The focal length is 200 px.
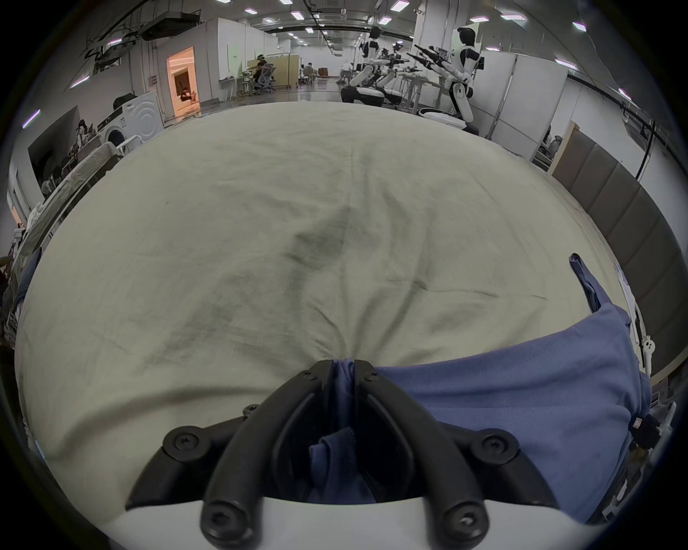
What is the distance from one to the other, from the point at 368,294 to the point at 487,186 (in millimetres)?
289

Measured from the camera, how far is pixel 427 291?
0.122 meters

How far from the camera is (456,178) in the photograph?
239 millimetres

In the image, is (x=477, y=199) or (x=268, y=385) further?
(x=477, y=199)

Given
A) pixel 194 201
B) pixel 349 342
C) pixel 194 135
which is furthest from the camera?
pixel 194 135

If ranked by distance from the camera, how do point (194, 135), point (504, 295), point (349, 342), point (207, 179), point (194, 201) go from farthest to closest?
point (194, 135)
point (207, 179)
point (194, 201)
point (504, 295)
point (349, 342)

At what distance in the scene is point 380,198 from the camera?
0.176 metres

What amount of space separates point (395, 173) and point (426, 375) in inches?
8.23

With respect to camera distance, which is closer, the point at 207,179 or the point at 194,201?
the point at 194,201

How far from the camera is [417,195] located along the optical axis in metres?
0.190

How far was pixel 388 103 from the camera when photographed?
126.65 inches

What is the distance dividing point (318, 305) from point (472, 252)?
0.135 m

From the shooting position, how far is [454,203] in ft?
0.633

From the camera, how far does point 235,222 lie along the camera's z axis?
143 millimetres

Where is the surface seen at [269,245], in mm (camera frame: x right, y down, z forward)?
(-50, -20, 129)

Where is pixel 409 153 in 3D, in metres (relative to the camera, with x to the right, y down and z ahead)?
(0.099, -0.188, 0.266)

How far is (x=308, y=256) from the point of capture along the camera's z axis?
128 mm

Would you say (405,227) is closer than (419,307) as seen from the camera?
No

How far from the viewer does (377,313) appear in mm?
110

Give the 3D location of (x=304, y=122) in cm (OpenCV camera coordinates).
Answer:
(-8.1, -31.3, 33.6)

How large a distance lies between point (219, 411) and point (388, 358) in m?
0.112

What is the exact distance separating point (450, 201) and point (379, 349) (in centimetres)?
18.0

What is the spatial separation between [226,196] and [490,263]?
0.815 ft
